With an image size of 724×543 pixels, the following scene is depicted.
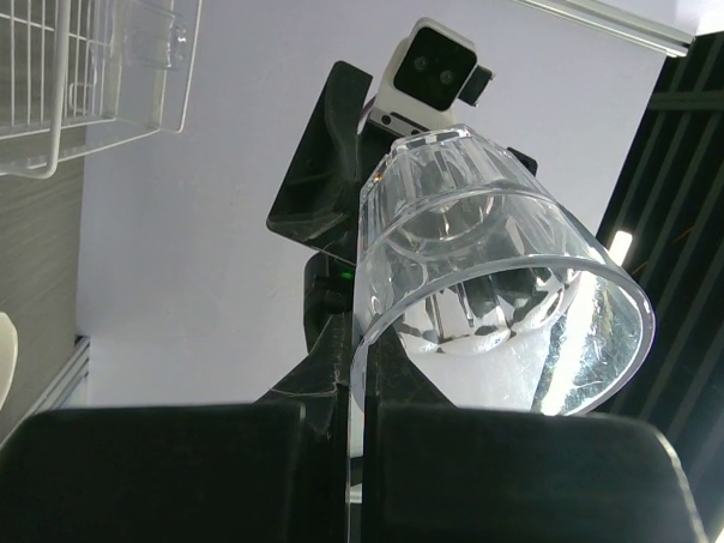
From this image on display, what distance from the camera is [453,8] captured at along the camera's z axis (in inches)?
29.32

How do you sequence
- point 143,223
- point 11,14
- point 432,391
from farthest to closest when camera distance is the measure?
point 143,223 > point 11,14 > point 432,391

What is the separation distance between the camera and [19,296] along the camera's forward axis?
55.2 centimetres

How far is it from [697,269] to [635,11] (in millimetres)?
1704

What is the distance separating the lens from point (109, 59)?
58.4 centimetres

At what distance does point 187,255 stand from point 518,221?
0.769 metres

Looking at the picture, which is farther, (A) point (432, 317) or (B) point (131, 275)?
(B) point (131, 275)

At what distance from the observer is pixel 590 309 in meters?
0.146

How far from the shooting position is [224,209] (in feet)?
2.607

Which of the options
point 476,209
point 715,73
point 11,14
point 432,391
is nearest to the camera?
point 432,391

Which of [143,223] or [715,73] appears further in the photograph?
[715,73]

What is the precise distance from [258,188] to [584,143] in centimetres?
59.7

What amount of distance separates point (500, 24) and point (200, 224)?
0.600 m

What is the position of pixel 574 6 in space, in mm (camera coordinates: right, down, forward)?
(346, -431, 752)

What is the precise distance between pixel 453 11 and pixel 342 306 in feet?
2.012

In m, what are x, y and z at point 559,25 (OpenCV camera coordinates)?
(0.331, -0.412, 0.777)

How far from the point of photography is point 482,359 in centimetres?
16.6

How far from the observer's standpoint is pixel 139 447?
1.25 inches

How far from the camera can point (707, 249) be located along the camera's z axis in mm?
2049

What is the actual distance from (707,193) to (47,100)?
8.299ft

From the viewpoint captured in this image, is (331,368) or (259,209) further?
(259,209)

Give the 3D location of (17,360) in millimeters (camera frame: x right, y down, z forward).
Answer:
(-426, 110, 572)

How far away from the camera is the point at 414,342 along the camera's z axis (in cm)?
16.3
